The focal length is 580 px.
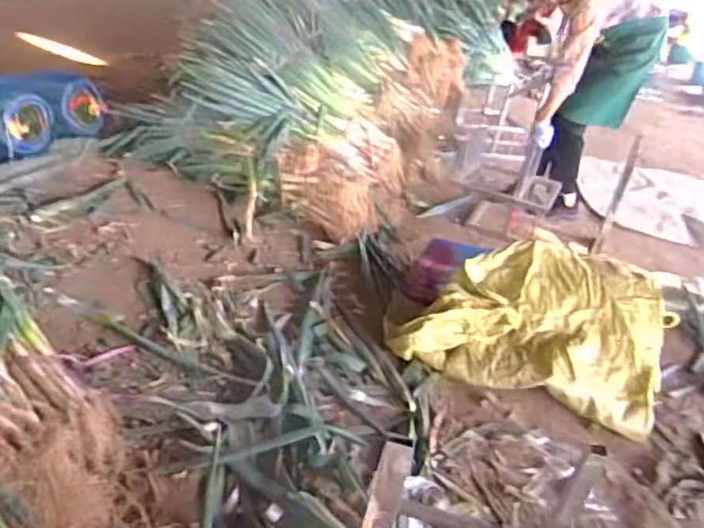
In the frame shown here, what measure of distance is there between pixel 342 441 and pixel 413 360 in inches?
15.54

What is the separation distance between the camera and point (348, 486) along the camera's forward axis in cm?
121.3

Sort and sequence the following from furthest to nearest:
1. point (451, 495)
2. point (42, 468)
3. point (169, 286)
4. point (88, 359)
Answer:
point (169, 286) → point (88, 359) → point (451, 495) → point (42, 468)

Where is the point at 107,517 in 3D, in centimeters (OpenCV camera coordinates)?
(-44.8, 46.4, 104.7)

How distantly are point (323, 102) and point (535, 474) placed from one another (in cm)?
182.8

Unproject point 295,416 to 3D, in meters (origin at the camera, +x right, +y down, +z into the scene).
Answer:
(-0.134, 0.359, 1.368)

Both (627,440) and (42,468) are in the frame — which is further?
(627,440)

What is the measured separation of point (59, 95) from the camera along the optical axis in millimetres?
2562

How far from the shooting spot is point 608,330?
64.50 inches

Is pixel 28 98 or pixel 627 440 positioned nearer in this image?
pixel 627 440

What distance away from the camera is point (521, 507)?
1280 millimetres

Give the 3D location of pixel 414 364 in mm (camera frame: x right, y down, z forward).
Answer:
(177, 286, 1671)

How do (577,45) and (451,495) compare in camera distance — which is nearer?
(451,495)

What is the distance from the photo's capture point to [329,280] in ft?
6.633

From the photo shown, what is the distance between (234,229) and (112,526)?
4.671 ft

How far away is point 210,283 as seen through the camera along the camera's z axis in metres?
1.930

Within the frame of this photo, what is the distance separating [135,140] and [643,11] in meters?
2.214

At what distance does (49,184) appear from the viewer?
7.779ft

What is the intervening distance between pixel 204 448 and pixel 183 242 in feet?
3.436

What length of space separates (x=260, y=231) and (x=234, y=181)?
0.407m

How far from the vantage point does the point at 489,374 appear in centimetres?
159.2

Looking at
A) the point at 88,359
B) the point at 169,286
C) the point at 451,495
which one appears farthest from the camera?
the point at 169,286

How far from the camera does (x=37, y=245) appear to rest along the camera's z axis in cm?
191.3
